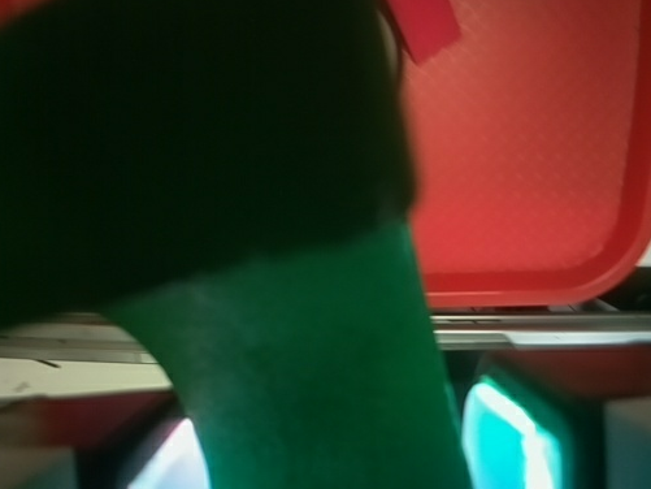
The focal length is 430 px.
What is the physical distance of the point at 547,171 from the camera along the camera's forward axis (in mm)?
264

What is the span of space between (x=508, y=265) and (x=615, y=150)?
0.097 metres

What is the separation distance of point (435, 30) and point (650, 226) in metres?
0.178

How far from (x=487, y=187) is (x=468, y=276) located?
0.060m

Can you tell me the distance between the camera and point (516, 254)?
10.98 inches

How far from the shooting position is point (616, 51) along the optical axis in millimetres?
243

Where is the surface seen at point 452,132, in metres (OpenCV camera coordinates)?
(0.078, -0.070, 0.264)

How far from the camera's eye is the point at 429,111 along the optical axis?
0.262 m

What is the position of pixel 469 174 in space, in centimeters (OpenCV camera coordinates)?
(9.1, -4.4, 26.9)

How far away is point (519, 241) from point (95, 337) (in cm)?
30.7

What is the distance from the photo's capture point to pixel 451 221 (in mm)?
278

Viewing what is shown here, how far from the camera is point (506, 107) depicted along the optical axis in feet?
0.844

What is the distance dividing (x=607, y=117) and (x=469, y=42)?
0.097 m

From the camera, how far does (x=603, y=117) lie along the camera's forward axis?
0.253m

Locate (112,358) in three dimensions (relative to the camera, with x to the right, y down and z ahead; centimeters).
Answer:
(-15.9, 8.4, 31.4)

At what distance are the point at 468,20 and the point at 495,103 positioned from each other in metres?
0.051

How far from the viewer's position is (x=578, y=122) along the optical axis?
255mm

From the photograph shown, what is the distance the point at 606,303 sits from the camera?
290 mm
